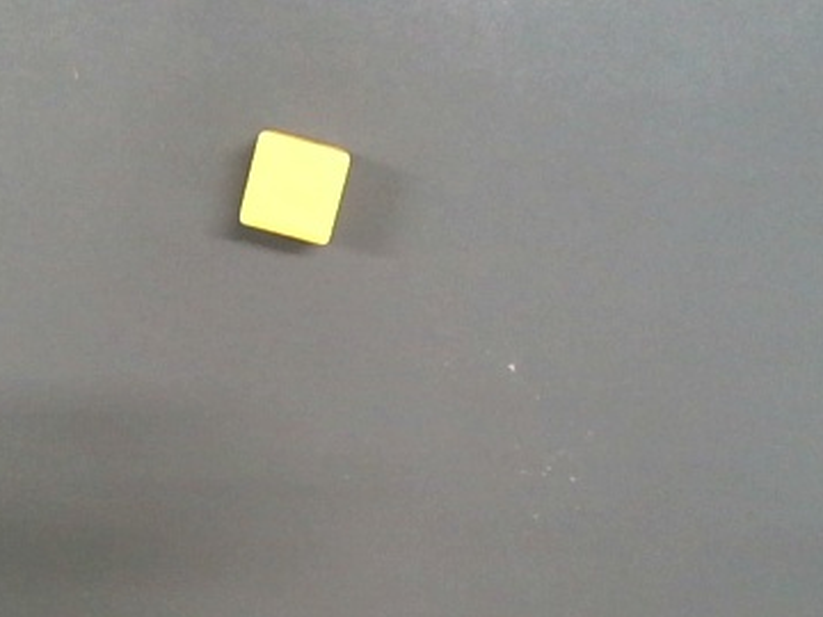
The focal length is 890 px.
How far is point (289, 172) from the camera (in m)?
0.464
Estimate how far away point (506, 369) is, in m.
0.545
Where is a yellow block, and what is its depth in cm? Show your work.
Position in the image: (300, 174)
Opposite edges: (282, 234), (306, 141)
Size in pixels = sqrt((306 - 282)^2 + (234 - 141)^2) = 96 px
Real size ≈ 4.9 cm
Distance = focal length * real size / size in pixels = 890 * 4.9 / 96 = 45.4 cm
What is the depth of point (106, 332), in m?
0.551
